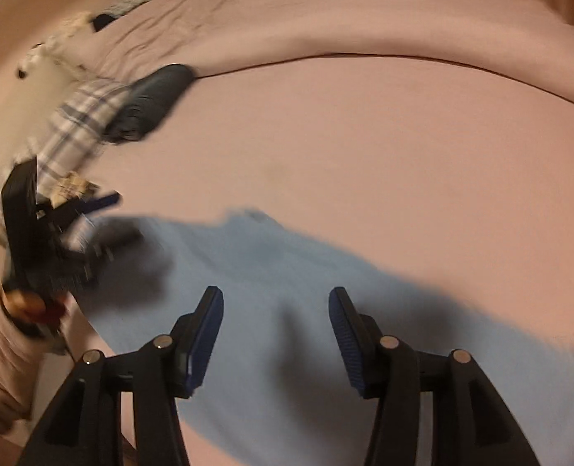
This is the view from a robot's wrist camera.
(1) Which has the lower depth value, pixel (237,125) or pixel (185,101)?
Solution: pixel (237,125)
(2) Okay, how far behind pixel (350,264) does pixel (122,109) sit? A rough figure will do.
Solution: 247 millimeters
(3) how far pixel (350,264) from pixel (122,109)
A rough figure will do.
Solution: 582 millimeters
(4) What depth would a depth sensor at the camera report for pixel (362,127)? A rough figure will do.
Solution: 275 millimeters
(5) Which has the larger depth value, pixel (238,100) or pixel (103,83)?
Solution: pixel (103,83)
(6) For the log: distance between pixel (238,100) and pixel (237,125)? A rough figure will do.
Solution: 83 millimeters
